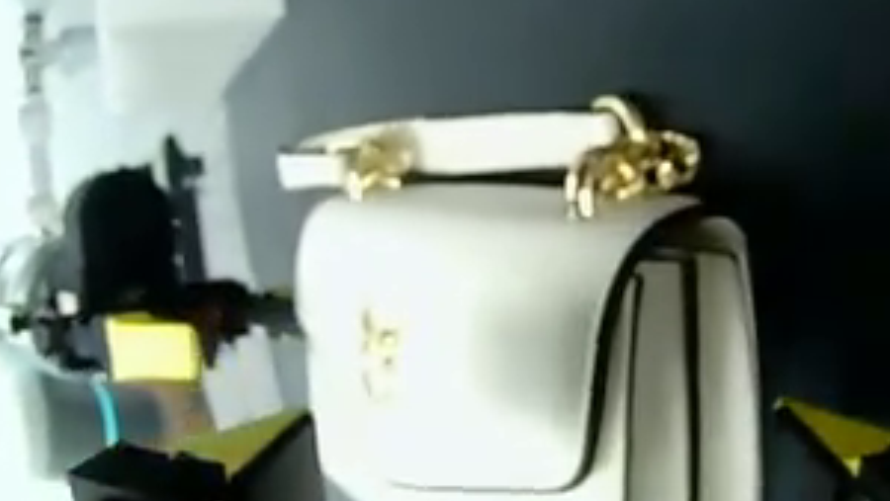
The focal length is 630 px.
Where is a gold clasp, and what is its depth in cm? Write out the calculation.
Pixel: (645, 161)
Opposite edges: (589, 153), (681, 186)
Span in pixels = sqrt((681 - 589)^2 + (186 - 153)^2) = 98 px
Physical span ≈ 2.4 cm
Distance = focal length * physical span / span in pixels = 630 * 2.4 / 98 = 15.4 cm
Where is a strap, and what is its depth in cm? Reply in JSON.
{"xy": [541, 140], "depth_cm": 19.8}
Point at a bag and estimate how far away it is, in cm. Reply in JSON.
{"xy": [532, 369], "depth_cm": 13.1}
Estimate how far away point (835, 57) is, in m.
0.12
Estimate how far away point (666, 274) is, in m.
0.14
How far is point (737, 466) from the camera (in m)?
0.15
